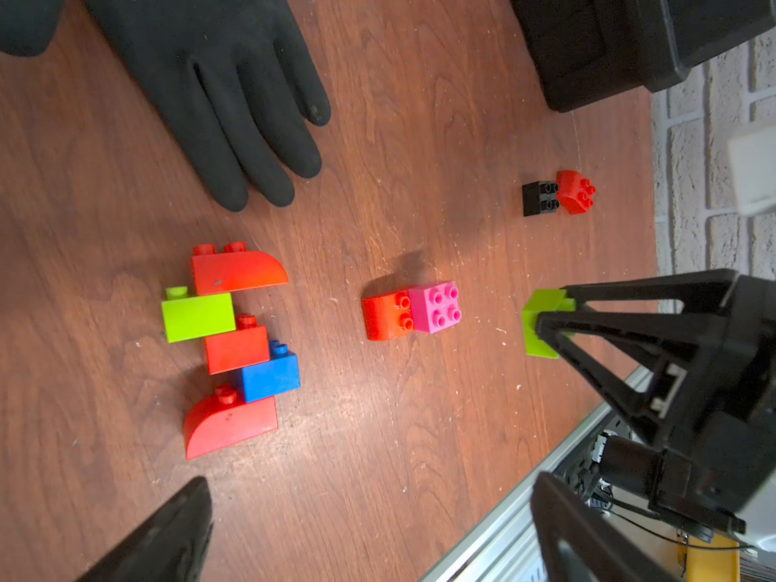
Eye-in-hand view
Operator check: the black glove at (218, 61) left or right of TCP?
left
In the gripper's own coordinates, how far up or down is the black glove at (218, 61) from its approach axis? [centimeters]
up 11.4 centimeters
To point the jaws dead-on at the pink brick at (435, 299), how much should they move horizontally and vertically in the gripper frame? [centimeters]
right 4.5 centimeters, down 2.4 centimeters
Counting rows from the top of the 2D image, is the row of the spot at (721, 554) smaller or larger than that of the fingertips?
larger
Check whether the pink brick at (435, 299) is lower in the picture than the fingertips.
no
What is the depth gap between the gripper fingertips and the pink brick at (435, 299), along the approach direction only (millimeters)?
154 millimeters
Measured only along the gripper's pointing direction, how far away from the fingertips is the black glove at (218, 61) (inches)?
5.5 inches
